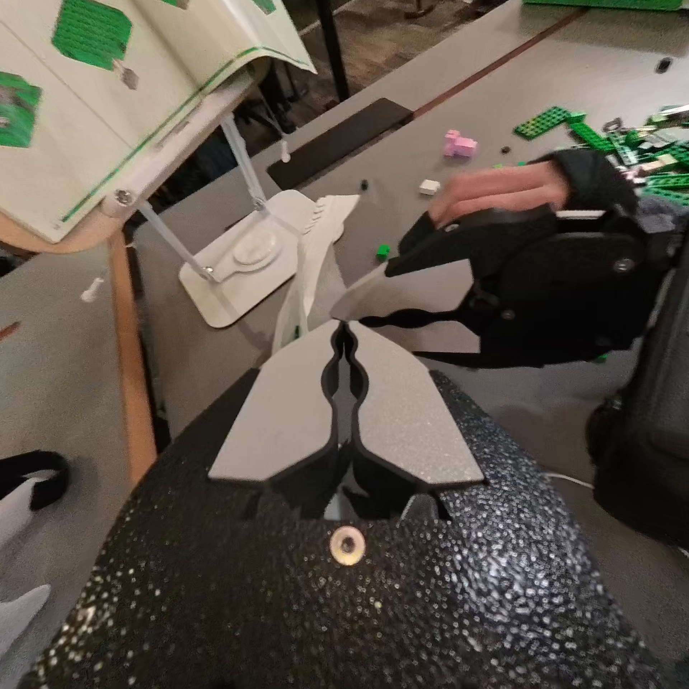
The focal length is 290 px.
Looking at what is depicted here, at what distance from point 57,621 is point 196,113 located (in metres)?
0.42

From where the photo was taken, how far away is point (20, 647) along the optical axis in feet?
0.68

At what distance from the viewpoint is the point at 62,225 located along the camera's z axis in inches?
8.68

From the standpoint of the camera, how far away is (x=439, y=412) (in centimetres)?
8.1

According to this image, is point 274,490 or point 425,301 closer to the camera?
point 274,490

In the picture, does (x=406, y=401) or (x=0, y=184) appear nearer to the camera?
(x=406, y=401)

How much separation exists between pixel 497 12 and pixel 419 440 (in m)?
0.87

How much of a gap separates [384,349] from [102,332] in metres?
0.40

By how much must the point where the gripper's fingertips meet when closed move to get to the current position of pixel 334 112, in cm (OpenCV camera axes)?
(-2.0, -43.2, 40.7)

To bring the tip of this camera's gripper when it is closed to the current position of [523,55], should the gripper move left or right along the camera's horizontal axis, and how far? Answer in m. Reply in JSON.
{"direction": "right", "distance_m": 0.291}

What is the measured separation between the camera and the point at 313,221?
18.8 cm

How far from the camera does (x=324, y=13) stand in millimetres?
1508

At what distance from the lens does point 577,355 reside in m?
0.14

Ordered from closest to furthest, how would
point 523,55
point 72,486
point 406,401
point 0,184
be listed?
point 406,401, point 0,184, point 72,486, point 523,55

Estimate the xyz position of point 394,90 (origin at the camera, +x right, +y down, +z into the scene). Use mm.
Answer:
(92, -465, 530)

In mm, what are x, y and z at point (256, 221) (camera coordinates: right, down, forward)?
(-135, -189, 445)

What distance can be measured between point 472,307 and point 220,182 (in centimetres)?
57.0

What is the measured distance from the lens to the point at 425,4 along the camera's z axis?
2446 mm

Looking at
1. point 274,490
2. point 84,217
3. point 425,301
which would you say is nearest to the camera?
point 274,490

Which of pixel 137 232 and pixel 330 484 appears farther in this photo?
pixel 137 232

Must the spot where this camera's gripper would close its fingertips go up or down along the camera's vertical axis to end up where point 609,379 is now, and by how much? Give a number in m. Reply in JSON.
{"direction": "down", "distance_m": 0.037}

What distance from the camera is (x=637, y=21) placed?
43.4 cm

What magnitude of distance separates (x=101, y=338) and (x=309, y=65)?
39.3cm

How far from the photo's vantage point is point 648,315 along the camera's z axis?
119 mm

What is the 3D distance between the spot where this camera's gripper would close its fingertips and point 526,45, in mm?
676

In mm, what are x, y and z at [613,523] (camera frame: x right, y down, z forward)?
(179, 119, 192)

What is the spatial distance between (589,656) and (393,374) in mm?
66
